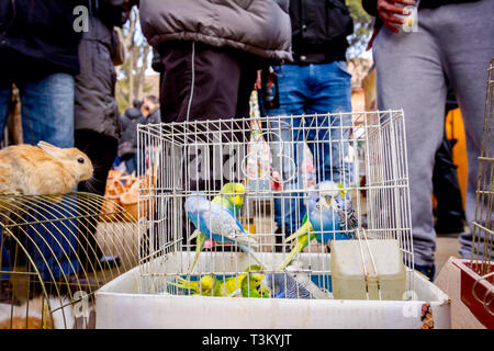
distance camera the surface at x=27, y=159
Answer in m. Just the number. 0.936
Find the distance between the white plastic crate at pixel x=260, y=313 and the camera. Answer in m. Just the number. 0.664
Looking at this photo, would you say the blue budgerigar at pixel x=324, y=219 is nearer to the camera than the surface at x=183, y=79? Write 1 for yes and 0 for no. 1
